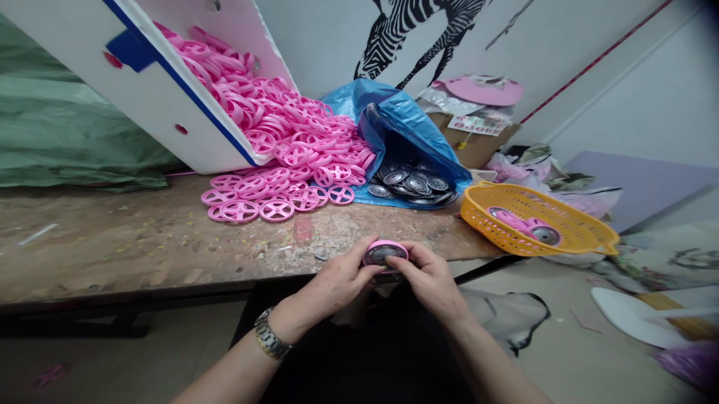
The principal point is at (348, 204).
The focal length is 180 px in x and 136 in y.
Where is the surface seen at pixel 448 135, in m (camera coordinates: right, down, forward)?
(0.528, -0.487, 0.948)

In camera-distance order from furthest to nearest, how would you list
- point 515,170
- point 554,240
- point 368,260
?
point 515,170 > point 554,240 > point 368,260

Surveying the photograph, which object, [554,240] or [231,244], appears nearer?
[231,244]

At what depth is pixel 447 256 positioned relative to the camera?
0.34 metres

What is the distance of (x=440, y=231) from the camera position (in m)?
0.39

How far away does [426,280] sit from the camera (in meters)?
0.21

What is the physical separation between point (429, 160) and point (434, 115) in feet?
2.22

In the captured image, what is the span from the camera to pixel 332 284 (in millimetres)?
206

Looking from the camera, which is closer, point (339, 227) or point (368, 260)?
point (368, 260)

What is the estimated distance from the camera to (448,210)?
1.525 ft

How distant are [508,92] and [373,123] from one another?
1.00 meters

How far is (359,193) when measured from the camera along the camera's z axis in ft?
1.49

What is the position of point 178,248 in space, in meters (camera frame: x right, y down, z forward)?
(-0.275, 0.094, 0.286)

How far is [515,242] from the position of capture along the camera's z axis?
31.6 centimetres

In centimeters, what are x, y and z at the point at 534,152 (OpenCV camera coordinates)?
(150.1, -55.1, 143.9)

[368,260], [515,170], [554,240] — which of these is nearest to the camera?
[368,260]

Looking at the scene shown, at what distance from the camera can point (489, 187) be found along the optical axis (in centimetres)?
44.1

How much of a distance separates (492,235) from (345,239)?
0.29 metres

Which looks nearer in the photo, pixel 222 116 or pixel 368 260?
pixel 368 260

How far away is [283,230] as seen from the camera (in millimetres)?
339

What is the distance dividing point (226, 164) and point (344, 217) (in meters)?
0.31

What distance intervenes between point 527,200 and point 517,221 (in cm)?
11.2

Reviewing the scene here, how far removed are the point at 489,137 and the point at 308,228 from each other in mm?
1193
